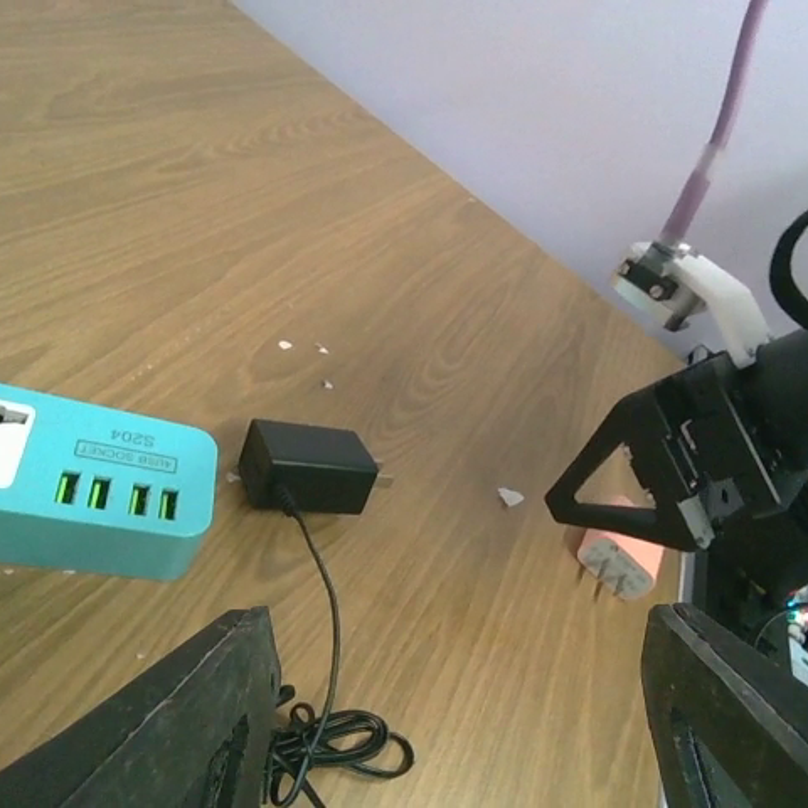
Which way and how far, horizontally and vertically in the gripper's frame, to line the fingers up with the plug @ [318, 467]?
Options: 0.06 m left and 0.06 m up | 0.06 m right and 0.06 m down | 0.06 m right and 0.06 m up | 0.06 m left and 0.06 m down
0.06 m left and 0.06 m down

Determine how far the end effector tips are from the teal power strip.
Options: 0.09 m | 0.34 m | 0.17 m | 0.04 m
0.17 m

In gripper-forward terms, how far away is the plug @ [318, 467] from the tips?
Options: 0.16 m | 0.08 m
0.16 m

